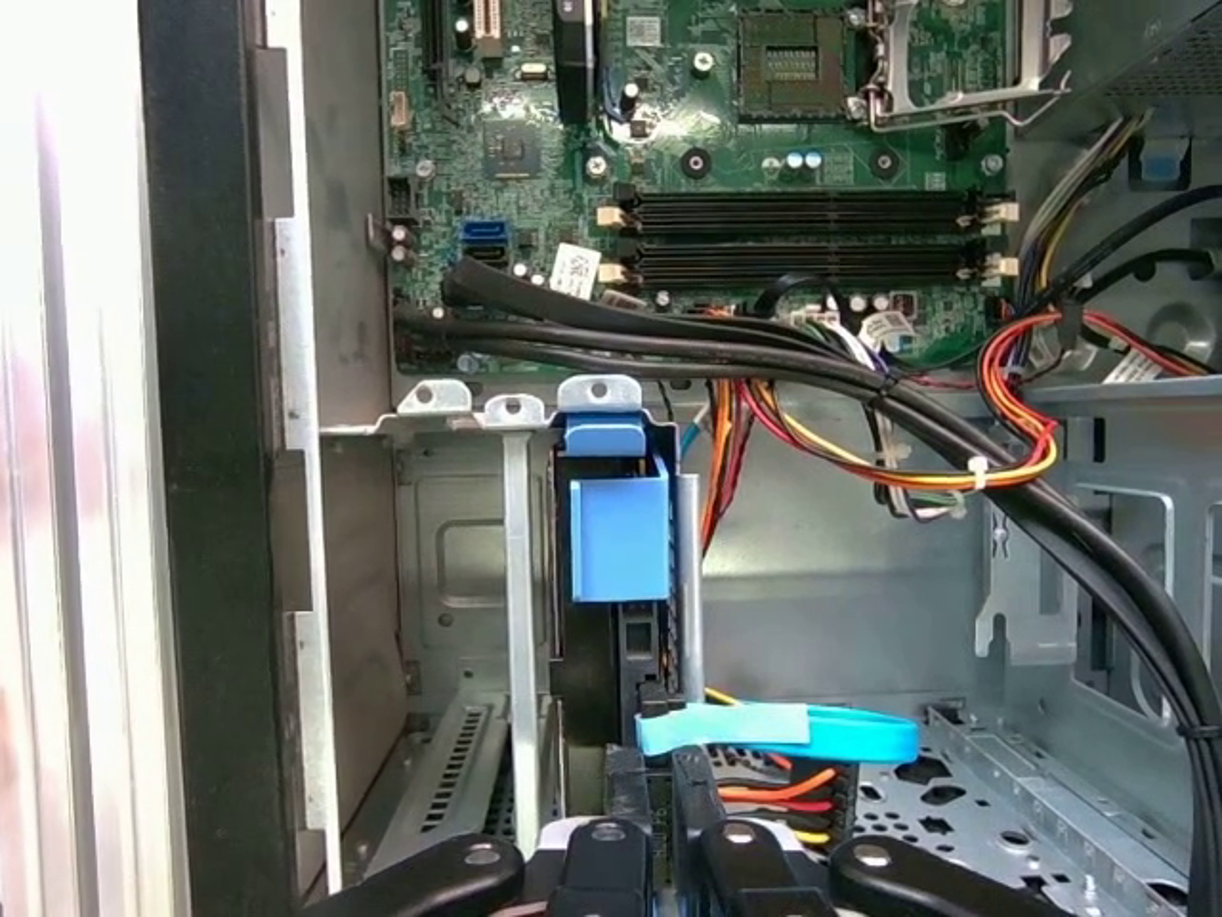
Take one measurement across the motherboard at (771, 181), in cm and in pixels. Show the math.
Real span: about 24.3 cm
Opposite edges: (386, 181), (1005, 181)
Apparent span = 1005 - 386 = 619 px
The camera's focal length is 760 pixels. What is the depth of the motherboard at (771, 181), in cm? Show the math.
Distance = focal length * real span / apparent span = 760 * 24.3 / 619 = 29.8 cm
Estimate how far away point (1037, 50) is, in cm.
27.1
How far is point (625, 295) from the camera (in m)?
0.290
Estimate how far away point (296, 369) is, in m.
0.146
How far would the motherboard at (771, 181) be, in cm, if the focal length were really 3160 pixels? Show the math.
Distance = focal length * real span / apparent span = 3160 * 24.3 / 619 = 124.1 cm
